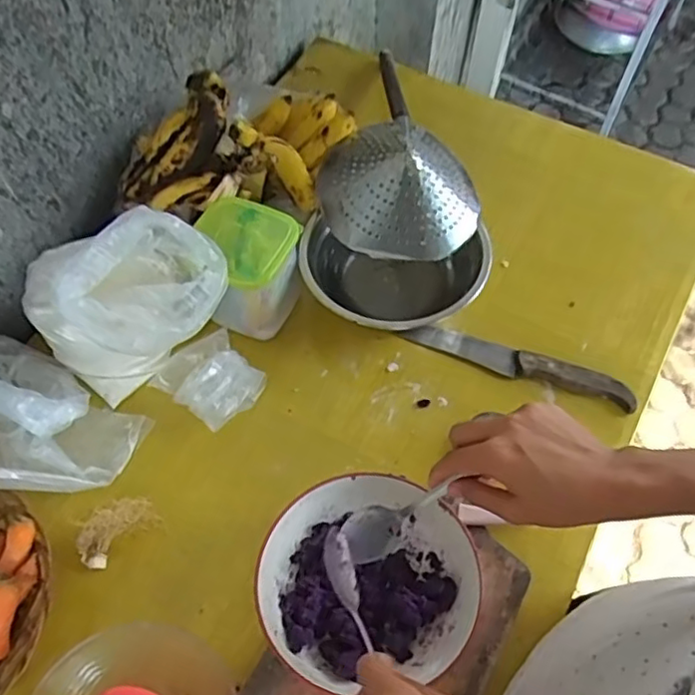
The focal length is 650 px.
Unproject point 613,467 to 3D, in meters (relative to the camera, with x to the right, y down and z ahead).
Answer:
(0.160, 0.072, 0.375)

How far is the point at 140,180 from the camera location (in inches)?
27.29

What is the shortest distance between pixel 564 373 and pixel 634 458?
0.281 m

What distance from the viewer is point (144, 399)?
0.643 metres

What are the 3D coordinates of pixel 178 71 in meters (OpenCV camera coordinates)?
(-0.184, -0.300, 0.756)

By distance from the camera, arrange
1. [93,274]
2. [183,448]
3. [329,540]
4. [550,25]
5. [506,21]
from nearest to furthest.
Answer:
1. [329,540]
2. [93,274]
3. [183,448]
4. [506,21]
5. [550,25]

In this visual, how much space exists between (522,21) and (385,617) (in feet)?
6.415

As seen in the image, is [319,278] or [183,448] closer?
[183,448]

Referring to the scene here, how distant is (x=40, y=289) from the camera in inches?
23.35

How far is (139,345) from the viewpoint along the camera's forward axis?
0.548 metres

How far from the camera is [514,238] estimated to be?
29.88 inches

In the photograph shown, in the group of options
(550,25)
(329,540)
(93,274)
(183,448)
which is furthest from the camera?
(550,25)

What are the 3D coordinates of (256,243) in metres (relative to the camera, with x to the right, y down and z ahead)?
(-0.085, -0.096, 0.628)

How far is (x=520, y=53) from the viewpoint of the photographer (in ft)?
6.717

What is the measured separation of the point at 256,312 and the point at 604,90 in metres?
1.819

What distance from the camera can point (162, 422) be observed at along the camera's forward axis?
2.051 ft

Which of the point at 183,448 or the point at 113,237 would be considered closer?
the point at 113,237

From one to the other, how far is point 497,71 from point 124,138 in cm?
83.1

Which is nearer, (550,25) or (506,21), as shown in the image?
(506,21)

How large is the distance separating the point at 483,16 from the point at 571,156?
547 millimetres

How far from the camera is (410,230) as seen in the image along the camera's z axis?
662 millimetres

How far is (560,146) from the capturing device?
0.837 meters

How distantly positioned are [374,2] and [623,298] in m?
0.689
